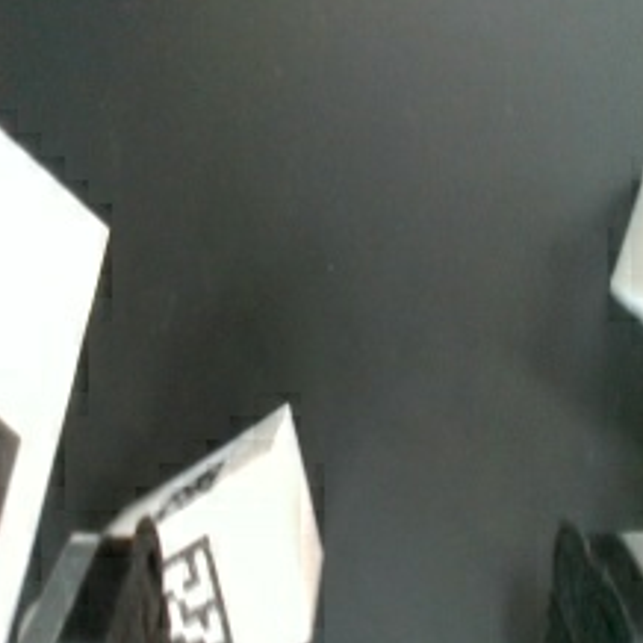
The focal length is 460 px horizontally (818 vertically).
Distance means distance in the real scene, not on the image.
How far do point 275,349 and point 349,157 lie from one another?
0.04 metres

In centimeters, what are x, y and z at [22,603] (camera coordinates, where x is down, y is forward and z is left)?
(5.5, 16.4, 10.4)

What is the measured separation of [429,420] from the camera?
146mm

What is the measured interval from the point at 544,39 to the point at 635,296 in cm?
4.8

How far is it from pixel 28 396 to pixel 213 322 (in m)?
0.07

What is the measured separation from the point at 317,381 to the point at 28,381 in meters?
0.10

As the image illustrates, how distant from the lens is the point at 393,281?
0.14 m

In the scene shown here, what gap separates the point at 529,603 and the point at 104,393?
5.59 inches

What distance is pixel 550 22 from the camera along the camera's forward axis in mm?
133

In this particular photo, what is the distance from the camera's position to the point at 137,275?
0.497 ft

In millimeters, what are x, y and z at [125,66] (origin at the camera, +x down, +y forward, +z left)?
(-45, 147, 61)

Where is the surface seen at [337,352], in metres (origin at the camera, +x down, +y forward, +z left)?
(0.006, 0.147, -0.005)

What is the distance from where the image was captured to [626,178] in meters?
0.13

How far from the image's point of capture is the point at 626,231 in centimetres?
13.5

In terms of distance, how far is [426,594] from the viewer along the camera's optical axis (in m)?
0.15

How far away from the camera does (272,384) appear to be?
15.0 centimetres

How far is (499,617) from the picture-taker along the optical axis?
0.15 metres

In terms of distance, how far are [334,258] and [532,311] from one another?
6.0cm
